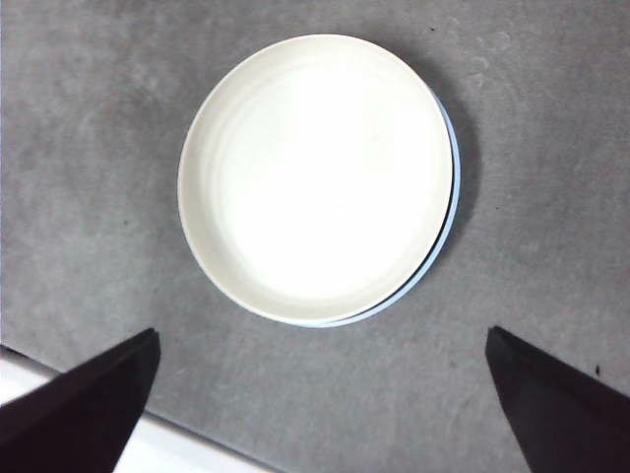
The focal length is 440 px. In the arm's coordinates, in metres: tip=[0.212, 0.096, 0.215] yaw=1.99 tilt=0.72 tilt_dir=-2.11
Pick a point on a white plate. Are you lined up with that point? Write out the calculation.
White plate: pixel (316, 181)
Going straight down, the gripper lands at: (455, 333)
Gap right in the image ~ -0.095 m
Gap up in the image ~ 0.114 m
Image right, in the arm's axes = (cos(yaw), sin(yaw)) = (cos(1.99), sin(1.99)) = (-0.407, 0.913)
Image up, in the arm's axes = (-sin(yaw), cos(yaw)) = (-0.913, -0.407)
Move = gap right * image right + gap up * image up = -0.095 * (-0.407, 0.913) + 0.114 * (-0.913, -0.407) = (-0.065, -0.133) m
Target = tip + move = (0.212, 0.096) + (-0.065, -0.133) = (0.147, -0.037) m
Distance to move = sqrt((-0.065)**2 + (-0.133)**2) = 0.148 m
Lined up (within 0.02 m)? 0.148 >= 0.02, so no
